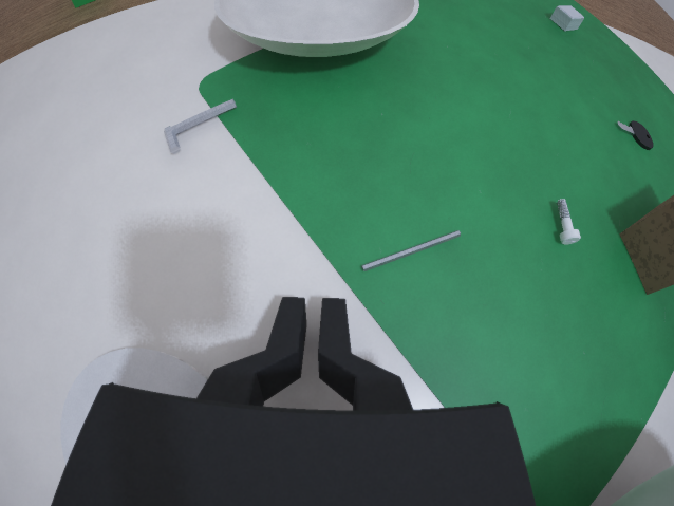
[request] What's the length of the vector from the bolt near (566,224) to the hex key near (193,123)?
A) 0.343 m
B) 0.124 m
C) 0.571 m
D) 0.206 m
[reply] D)
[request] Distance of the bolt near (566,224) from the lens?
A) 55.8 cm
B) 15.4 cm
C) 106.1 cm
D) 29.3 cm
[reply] B)
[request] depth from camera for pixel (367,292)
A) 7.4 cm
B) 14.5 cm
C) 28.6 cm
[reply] B)
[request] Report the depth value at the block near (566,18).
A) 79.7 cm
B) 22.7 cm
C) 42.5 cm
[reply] B)
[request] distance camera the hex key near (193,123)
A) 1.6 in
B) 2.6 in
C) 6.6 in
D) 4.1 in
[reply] C)
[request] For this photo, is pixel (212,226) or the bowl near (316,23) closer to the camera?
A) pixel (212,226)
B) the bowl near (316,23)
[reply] A)
